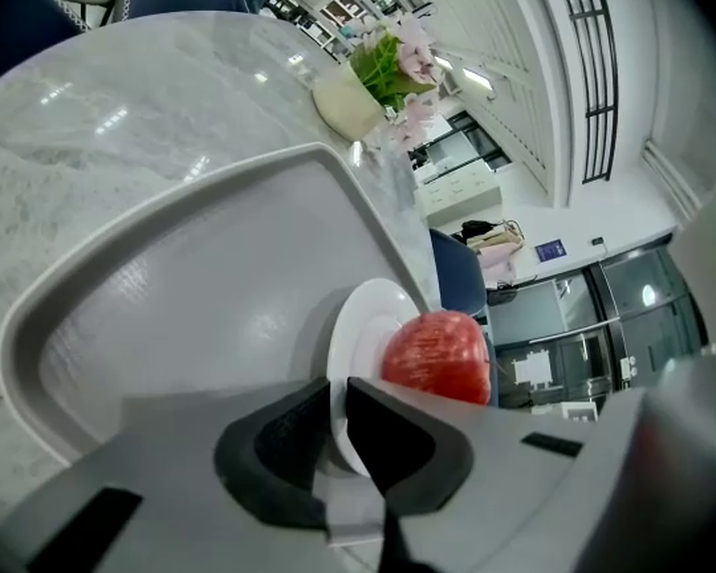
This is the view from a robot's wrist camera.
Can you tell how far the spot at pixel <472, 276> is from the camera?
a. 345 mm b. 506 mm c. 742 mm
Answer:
c.
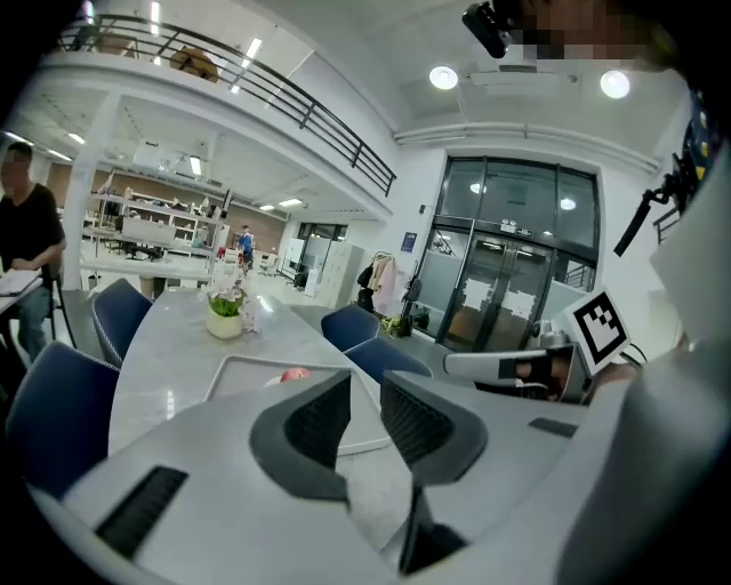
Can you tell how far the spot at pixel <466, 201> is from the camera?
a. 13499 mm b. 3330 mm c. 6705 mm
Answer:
b.
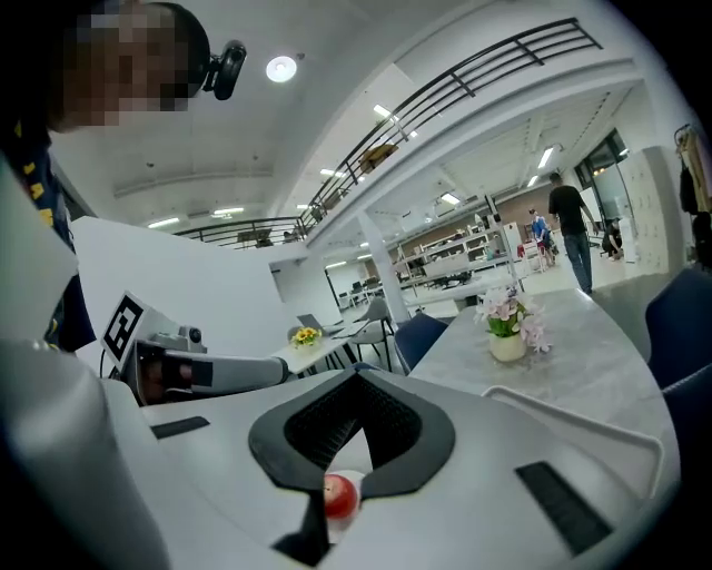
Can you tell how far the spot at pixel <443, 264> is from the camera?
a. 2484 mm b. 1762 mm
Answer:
a.
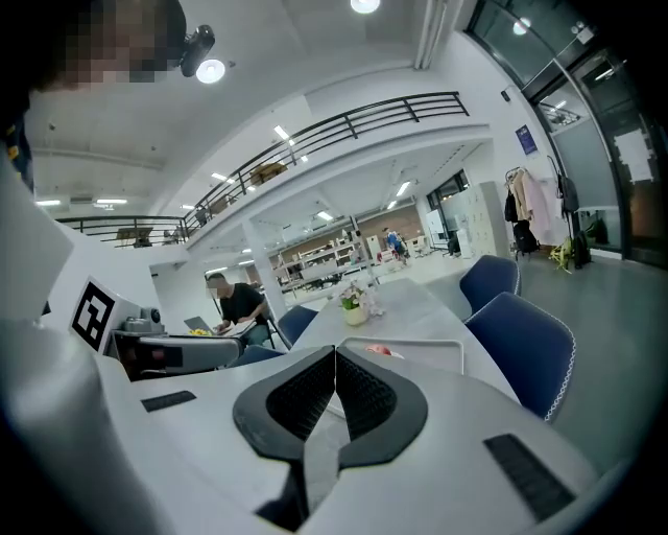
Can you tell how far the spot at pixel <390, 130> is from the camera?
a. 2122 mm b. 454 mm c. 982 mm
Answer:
a.
